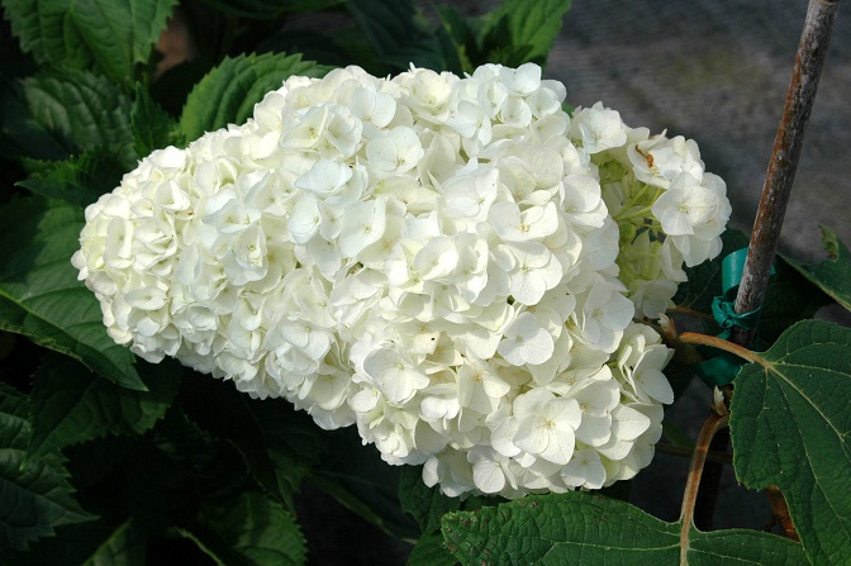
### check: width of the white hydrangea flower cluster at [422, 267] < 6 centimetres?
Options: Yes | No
No

